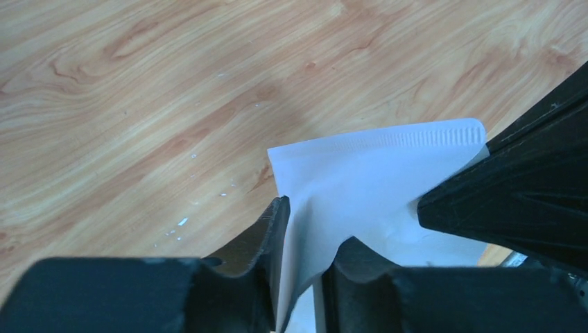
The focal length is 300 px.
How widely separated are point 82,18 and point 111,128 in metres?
0.097

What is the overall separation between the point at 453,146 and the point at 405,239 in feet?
0.161

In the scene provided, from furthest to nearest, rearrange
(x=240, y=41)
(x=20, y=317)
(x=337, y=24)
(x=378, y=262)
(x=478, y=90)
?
(x=478, y=90) → (x=337, y=24) → (x=240, y=41) → (x=378, y=262) → (x=20, y=317)

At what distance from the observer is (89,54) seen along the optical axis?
0.243 metres

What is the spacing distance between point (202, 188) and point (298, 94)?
0.118 m

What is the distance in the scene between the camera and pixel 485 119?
1.003 ft

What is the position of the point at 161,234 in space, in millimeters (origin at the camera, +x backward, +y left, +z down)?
(-236, 109, 51)

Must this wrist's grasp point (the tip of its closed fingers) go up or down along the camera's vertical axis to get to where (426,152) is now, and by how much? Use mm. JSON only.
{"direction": "up", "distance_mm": 23}

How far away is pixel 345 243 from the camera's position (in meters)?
0.091

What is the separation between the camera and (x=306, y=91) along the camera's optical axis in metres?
0.274

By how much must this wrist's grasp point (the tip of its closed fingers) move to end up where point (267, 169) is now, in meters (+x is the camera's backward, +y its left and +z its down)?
(-0.108, 0.026, -0.017)

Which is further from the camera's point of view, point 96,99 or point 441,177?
point 96,99

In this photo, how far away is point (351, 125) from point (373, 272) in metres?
0.222

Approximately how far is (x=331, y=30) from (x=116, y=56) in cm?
19.1

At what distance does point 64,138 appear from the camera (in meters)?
0.231

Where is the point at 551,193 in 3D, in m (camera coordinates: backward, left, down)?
(-0.081, -0.069, 0.007)

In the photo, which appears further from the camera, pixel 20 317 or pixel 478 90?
pixel 478 90

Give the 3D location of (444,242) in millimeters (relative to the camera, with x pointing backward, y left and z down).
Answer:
(-131, -64, 32)

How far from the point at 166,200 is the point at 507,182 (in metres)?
0.228

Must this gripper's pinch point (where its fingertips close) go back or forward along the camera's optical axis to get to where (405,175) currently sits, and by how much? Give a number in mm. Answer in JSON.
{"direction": "back", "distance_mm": 43}

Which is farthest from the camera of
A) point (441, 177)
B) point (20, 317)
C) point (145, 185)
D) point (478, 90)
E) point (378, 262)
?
point (478, 90)

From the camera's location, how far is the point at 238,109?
0.853ft

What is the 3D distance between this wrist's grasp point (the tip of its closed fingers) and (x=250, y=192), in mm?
111

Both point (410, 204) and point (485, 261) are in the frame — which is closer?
point (410, 204)

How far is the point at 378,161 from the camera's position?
11.1 centimetres

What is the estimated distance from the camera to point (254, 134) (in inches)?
10.23

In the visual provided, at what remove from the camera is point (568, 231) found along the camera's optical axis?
8.6 cm
